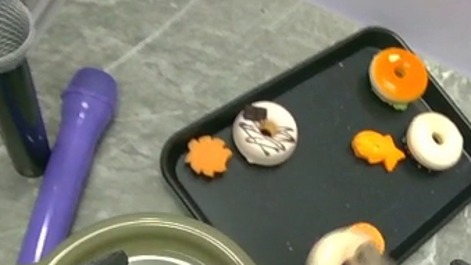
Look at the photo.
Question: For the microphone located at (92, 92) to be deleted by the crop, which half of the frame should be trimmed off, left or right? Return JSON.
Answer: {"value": "left"}

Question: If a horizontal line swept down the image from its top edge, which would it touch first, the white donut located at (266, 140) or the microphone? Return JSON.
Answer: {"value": "the microphone"}

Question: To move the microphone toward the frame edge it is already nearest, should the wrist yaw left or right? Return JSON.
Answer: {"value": "right"}

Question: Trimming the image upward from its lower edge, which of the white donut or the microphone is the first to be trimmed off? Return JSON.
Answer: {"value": "the white donut"}

